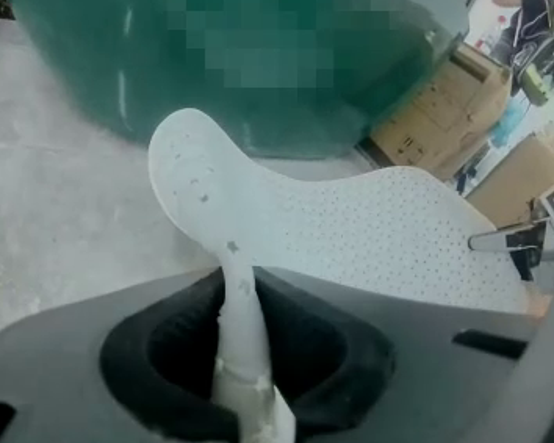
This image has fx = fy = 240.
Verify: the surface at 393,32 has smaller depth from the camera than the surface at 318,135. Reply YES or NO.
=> YES
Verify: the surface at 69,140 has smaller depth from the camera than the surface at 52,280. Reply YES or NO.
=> NO
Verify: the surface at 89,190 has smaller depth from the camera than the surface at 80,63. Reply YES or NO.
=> NO
